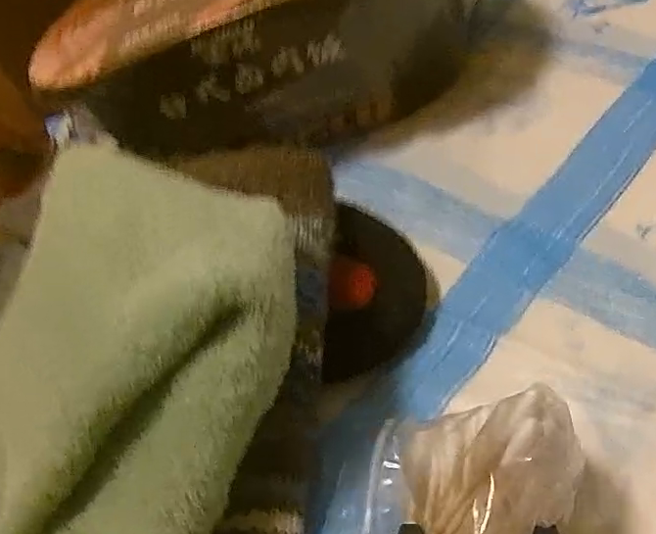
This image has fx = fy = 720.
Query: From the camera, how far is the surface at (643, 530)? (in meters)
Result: 0.167 m
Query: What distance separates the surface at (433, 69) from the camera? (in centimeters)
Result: 30.9 cm
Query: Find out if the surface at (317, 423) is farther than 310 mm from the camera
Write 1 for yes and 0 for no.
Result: 0
